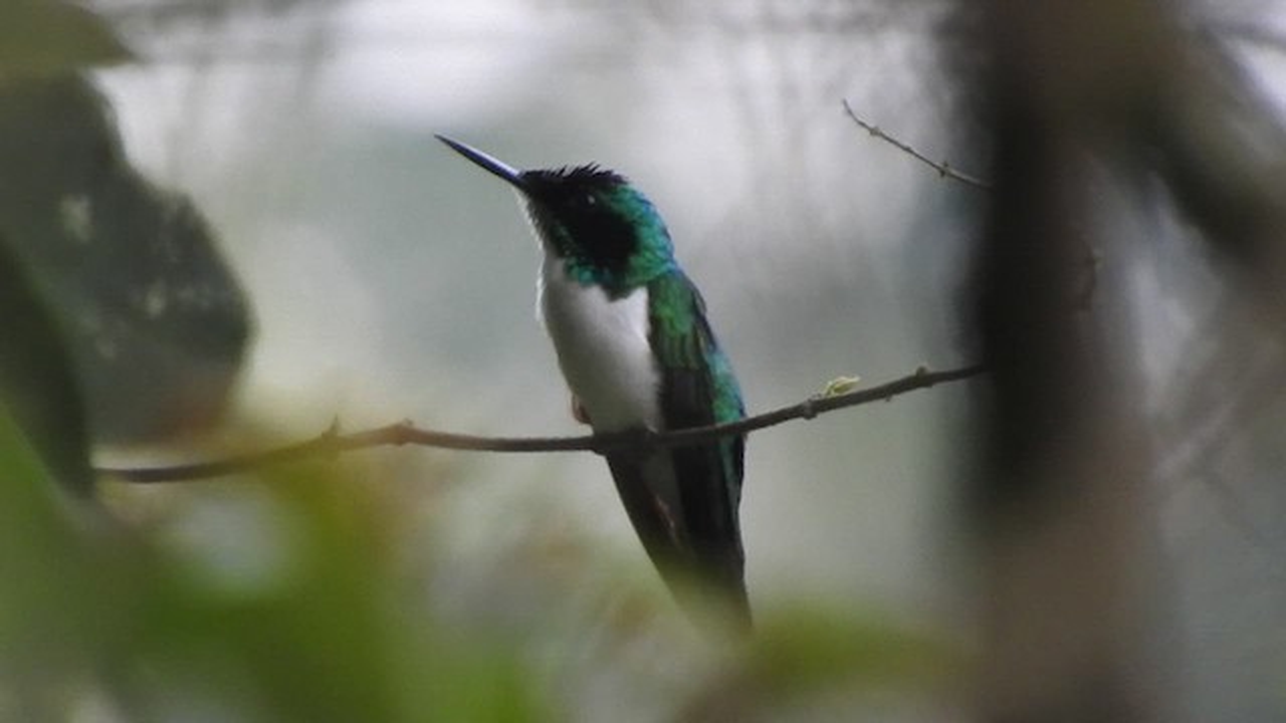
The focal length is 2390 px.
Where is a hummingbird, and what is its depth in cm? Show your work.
Pixel: (639, 366)
Opposite edges: (563, 169), (744, 627)
Span in pixels = √((744 - 563)² + (627 - 169)²) = 492 px
Real span ≈ 9.4 cm
Depth = focal length × real span / span in pixels = 2390 × 9.4 / 492 = 45.7 cm
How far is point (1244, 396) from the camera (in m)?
0.243
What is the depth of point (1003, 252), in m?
0.242
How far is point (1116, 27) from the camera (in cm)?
23.1
